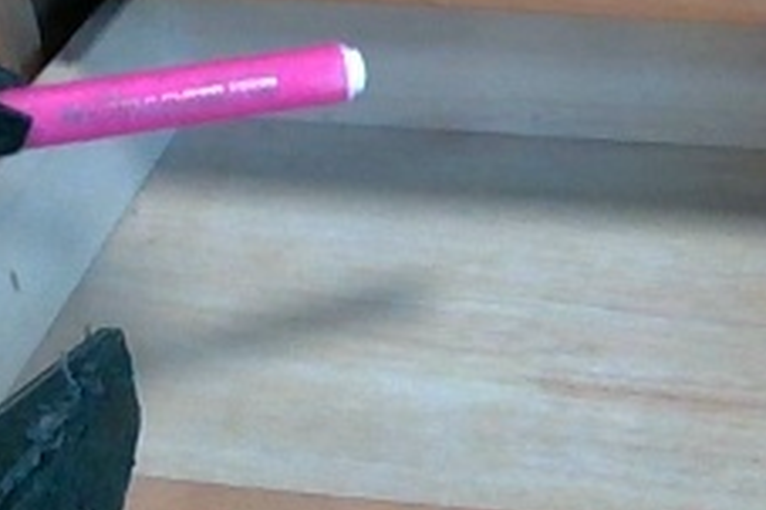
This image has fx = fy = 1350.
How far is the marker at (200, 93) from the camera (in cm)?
30.0
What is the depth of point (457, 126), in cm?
52.4
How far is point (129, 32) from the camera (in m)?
0.468
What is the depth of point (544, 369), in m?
0.416
